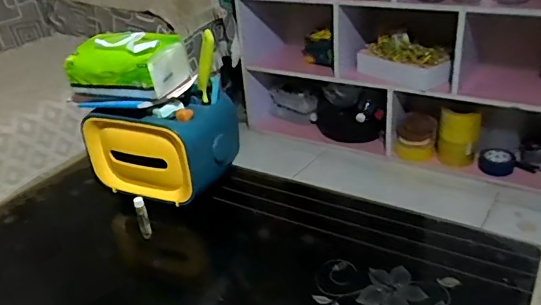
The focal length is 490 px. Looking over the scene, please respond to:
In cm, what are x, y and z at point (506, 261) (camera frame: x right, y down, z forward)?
(28.3, 13.1, 59.0)

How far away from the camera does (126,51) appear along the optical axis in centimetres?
64.4

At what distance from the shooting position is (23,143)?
131.9 cm

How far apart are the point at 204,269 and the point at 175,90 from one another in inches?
11.49

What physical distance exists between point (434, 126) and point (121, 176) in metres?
1.749

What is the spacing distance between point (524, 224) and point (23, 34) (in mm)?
2043

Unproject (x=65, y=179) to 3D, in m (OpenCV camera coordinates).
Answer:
(-0.339, 0.044, 0.813)

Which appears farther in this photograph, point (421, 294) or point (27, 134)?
point (27, 134)

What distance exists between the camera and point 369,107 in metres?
2.537

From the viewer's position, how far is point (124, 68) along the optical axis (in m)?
0.644

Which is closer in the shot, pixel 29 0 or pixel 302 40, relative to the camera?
pixel 29 0

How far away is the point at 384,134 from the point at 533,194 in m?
1.111

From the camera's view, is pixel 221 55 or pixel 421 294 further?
pixel 221 55

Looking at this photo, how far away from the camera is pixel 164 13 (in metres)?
1.819

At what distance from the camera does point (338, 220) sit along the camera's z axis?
26.36 inches

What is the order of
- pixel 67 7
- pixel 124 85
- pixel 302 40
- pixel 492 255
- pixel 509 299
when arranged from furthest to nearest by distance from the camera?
pixel 302 40 > pixel 67 7 > pixel 124 85 > pixel 492 255 > pixel 509 299

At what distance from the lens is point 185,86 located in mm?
708

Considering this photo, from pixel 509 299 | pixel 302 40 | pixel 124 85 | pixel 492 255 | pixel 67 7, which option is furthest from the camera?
pixel 302 40

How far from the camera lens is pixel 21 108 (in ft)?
4.721

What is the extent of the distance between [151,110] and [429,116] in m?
1.725

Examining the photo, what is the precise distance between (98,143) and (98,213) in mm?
135

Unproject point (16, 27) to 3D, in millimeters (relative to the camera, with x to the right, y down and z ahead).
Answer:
(-1063, -522, 2057)

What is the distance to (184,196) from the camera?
27.55 inches
